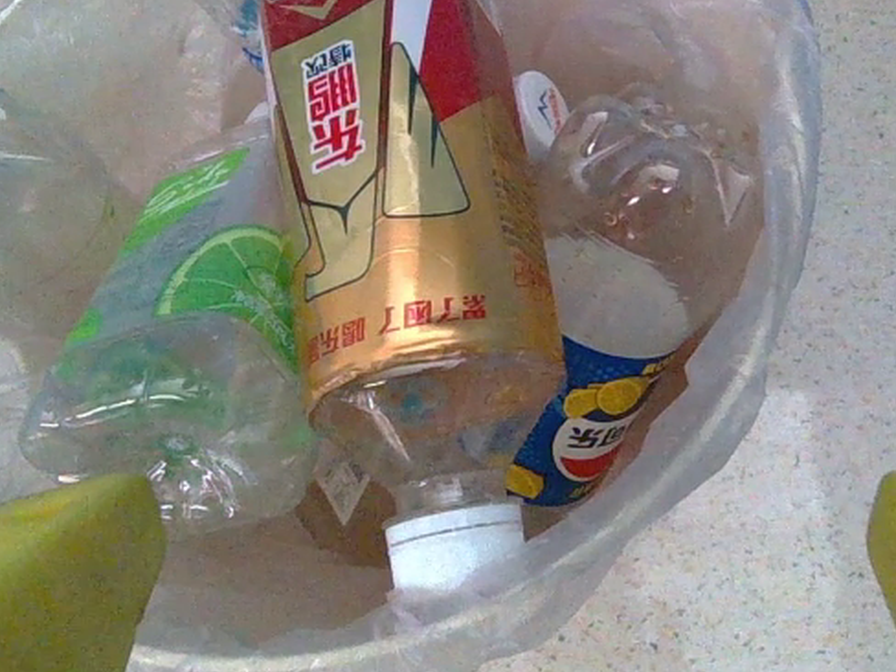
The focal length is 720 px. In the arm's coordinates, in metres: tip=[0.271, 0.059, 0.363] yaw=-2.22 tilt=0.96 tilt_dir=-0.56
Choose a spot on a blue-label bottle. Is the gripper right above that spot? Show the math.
Blue-label bottle: at (603, 428)
Spot straight below the gripper: (551, 554)
Gap right in the picture ≈ 0.012 m
Gap up in the picture ≈ 0.047 m
Picture right, in the arm's axes = (cos(yaw), sin(yaw)) = (cos(-2.22), sin(-2.22)) = (-0.605, -0.797)
Picture up, in the arm's axes = (-sin(yaw), cos(yaw)) = (0.797, -0.605)
Move = gap right × picture right + gap up × picture up = 0.012 × (-0.605, -0.797) + 0.047 × (0.797, -0.605) = (0.030, -0.038) m
Target = tip + move = (0.271, 0.059) + (0.030, -0.038) = (0.301, 0.021) m
Distance to move = √(0.030² + (-0.038)²) = 0.048 m
Lined up (within 0.02 m)? 0.048 ≥ 0.02, so no
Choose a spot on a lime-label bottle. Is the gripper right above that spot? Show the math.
Lime-label bottle: at (169, 327)
Spot straight below the gripper: (551, 554)
Gap right in the picture ≈ -0.090 m
Gap up in the picture ≈ 0.052 m
Picture right, in the arm's axes = (cos(yaw), sin(yaw)) = (cos(-2.22), sin(-2.22)) = (-0.605, -0.797)
Picture up, in the arm's axes = (-sin(yaw), cos(yaw)) = (0.797, -0.605)
Move = gap right × picture right + gap up × picture up = -0.090 × (-0.605, -0.797) + 0.052 × (0.797, -0.605) = (0.096, 0.040) m
Target = tip + move = (0.271, 0.059) + (0.096, 0.040) = (0.367, 0.099) m
Distance to move = √(0.096² + 0.040²) = 0.104 m
Lined up (within 0.02 m)? 0.104 ≥ 0.02, so no
